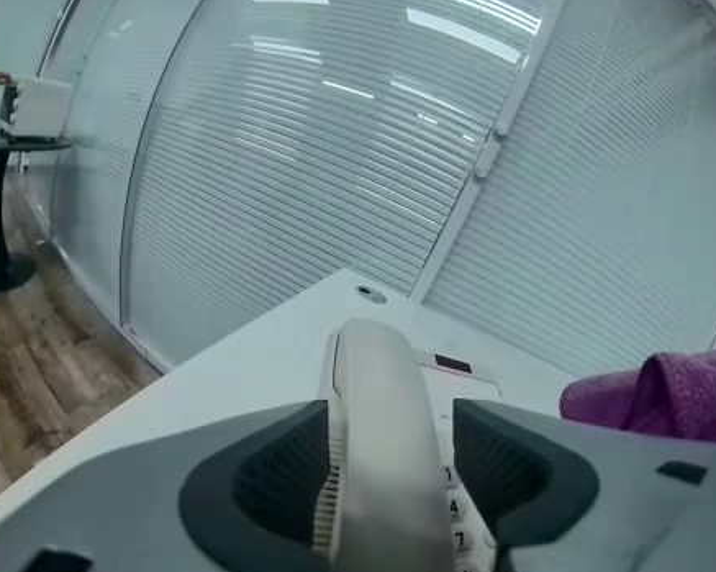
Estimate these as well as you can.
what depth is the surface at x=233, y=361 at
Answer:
0.212 m
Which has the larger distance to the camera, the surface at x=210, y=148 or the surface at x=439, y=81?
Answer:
The surface at x=210, y=148
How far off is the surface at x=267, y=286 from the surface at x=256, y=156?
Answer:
0.347 m
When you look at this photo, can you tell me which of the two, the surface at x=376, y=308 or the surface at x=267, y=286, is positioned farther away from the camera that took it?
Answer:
The surface at x=267, y=286
